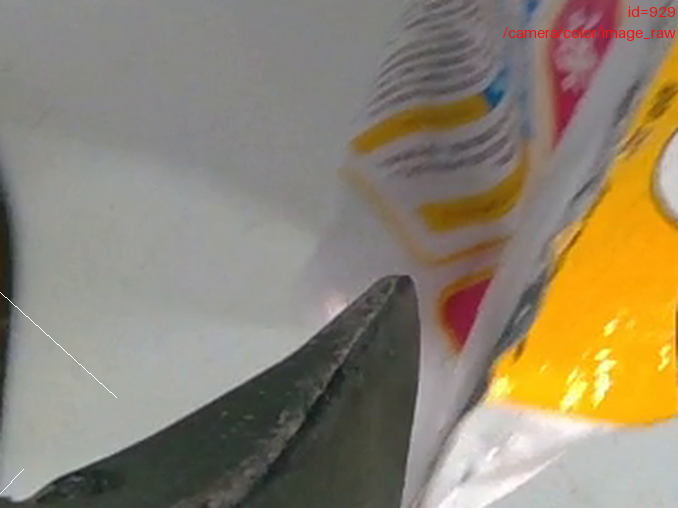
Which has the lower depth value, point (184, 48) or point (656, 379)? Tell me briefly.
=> The closer one is point (656, 379).
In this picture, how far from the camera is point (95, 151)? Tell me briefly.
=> Roughly 46.5 centimetres.
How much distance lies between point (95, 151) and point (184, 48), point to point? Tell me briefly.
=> Looks like 6.3 centimetres.
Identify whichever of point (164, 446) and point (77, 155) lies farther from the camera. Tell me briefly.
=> Point (77, 155) is deeper.
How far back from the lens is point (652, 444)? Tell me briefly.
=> Maybe 41.3 centimetres.
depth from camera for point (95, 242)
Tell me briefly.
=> Around 47.0 centimetres.
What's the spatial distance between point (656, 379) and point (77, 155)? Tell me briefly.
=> Looks like 33.1 centimetres.
